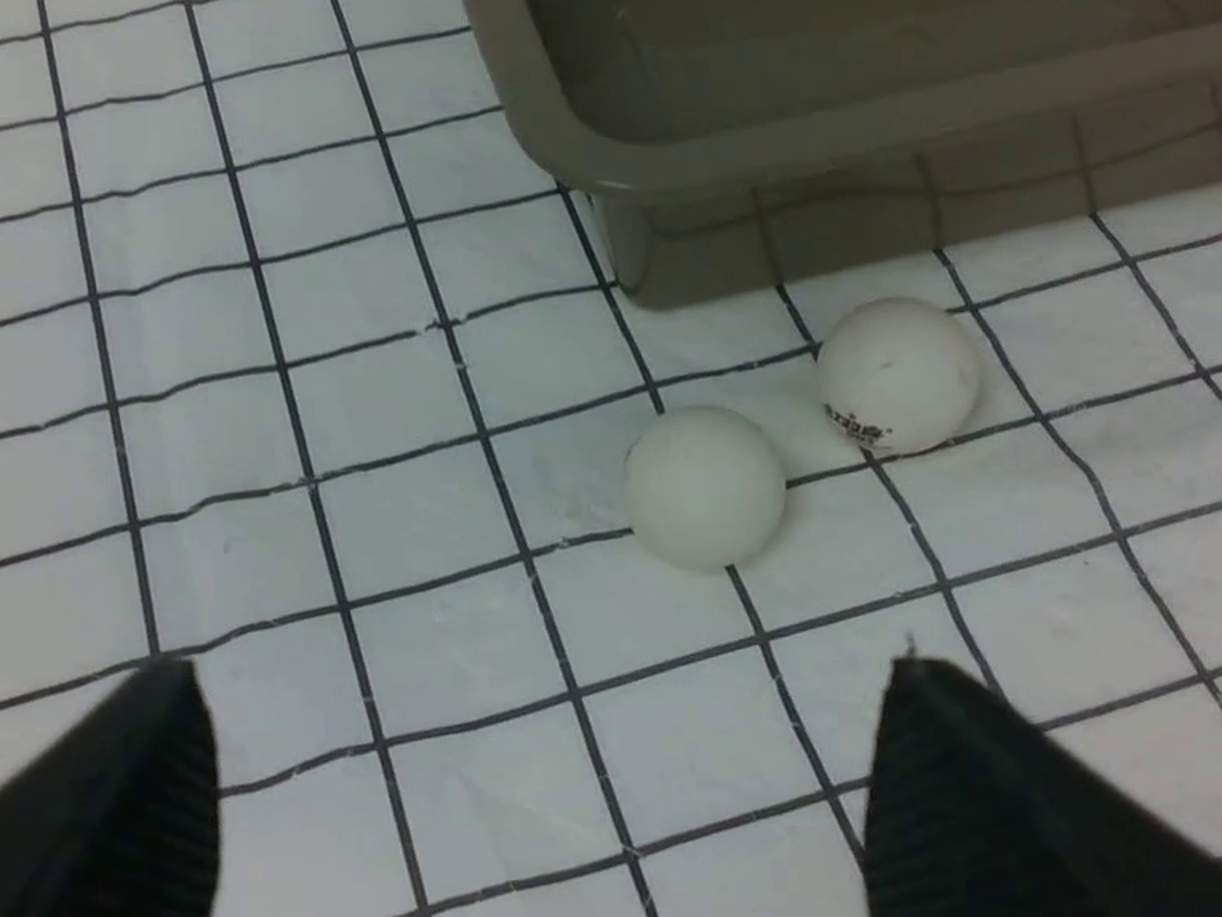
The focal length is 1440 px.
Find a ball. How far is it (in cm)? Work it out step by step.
Position in the image: (899, 359)
Opposite edges: (819, 376), (981, 376)
Apparent span = 981 - 819 = 162 px
Actual span: about 3.9 cm
Distance from the camera = focal length * actual span / apparent span = 1440 * 3.9 / 162 = 34.7 cm
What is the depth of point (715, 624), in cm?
35.8
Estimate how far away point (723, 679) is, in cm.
34.9
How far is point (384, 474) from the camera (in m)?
0.39
